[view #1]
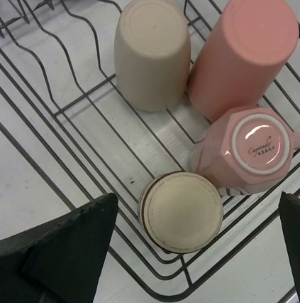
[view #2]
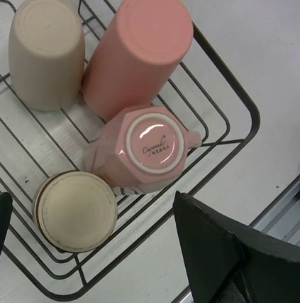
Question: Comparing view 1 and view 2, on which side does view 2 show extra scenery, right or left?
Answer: right

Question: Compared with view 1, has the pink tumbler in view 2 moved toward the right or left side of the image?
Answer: left

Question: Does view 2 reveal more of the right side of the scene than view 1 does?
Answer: yes

